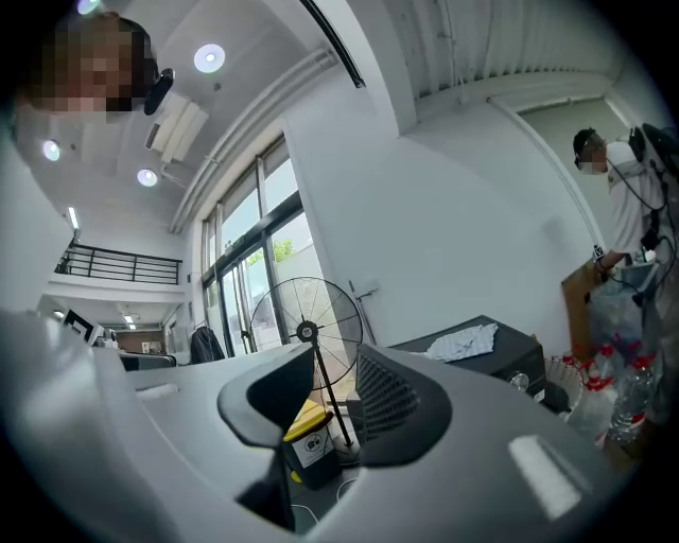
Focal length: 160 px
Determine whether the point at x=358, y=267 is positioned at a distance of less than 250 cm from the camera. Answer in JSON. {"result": true}
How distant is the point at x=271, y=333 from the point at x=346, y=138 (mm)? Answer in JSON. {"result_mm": 2573}
